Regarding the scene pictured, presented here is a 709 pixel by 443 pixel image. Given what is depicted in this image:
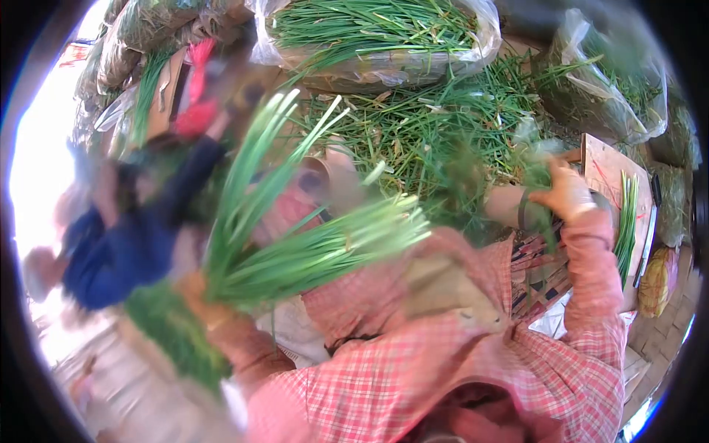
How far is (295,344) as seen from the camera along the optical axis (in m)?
0.85

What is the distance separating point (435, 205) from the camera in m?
0.61

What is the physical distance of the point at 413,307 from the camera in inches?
11.27

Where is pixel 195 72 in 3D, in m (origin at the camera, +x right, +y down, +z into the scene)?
(-0.647, -0.581, 0.547)

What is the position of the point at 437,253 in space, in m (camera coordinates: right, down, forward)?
(0.128, 0.053, 0.373)

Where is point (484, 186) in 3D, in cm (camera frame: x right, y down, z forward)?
(31.7, -9.4, 52.7)

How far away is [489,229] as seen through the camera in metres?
0.63

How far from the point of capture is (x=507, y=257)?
356 millimetres

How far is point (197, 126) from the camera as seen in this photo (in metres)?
0.59

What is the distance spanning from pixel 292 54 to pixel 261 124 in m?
0.28

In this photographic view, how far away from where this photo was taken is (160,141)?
0.53m

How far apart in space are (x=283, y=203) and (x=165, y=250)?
0.64 m

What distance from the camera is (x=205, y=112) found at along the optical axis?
23.21 inches

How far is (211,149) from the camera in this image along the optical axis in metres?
0.63
